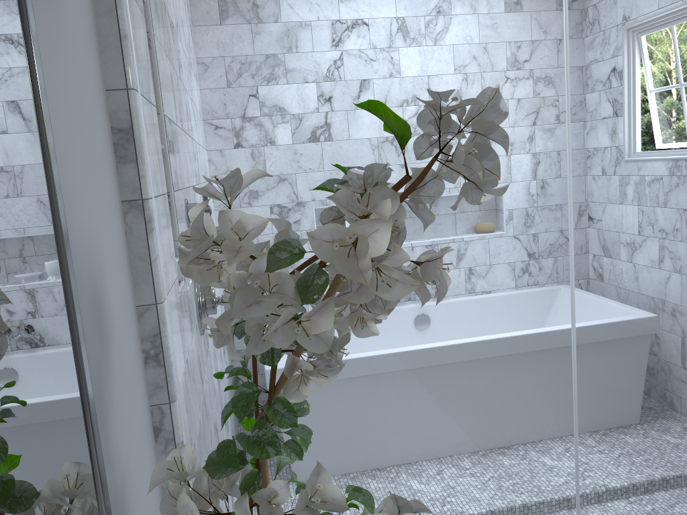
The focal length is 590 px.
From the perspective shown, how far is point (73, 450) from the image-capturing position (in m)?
0.46

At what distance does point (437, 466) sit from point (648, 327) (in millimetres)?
1634

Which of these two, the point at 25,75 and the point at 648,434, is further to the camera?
the point at 648,434

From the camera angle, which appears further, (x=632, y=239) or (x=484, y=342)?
(x=632, y=239)

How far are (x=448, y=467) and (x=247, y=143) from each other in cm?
346

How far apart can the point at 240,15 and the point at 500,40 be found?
2499 millimetres

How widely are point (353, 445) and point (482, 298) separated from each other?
1.61m

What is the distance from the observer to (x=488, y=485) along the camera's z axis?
11.3 ft

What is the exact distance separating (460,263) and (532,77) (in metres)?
1.84

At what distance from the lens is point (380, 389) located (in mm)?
4138

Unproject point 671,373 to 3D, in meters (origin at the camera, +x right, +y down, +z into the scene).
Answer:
(2.13, 0.76, 3.86)

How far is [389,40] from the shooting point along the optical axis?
5.63m

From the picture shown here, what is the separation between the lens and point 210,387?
388cm

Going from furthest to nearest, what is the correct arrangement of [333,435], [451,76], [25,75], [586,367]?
[451,76], [333,435], [586,367], [25,75]

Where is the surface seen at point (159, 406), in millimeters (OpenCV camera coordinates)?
(-292, 236, 943)

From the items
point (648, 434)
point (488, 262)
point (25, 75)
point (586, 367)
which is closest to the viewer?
point (25, 75)

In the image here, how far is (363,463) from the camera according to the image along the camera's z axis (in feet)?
13.1

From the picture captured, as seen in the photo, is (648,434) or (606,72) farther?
(606,72)

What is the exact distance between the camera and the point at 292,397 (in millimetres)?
623

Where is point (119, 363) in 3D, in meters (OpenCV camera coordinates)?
(-0.29, 0.14, 0.76)

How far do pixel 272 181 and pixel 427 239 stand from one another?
61.1 inches

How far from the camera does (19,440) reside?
1.17 feet

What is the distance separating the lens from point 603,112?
5016 mm
